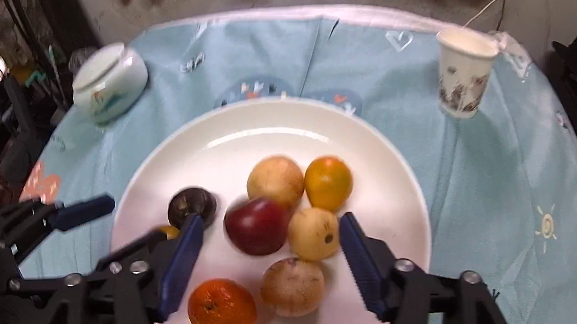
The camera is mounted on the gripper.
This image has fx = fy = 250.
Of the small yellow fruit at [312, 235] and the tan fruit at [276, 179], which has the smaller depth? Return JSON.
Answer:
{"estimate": "small yellow fruit"}
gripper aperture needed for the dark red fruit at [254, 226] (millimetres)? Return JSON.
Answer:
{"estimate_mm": 44}
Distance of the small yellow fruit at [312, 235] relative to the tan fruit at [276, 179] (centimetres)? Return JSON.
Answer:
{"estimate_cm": 5.1}
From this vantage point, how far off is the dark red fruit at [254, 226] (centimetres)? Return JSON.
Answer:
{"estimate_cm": 15.3}
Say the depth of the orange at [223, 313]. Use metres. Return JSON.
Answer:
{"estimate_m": 0.124}
